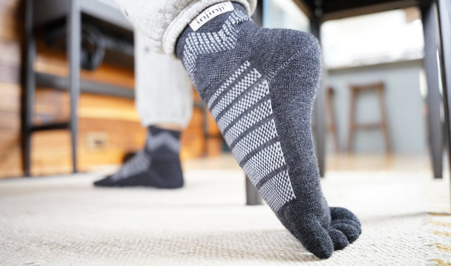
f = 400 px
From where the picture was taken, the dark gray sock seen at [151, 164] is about 37 inches away.
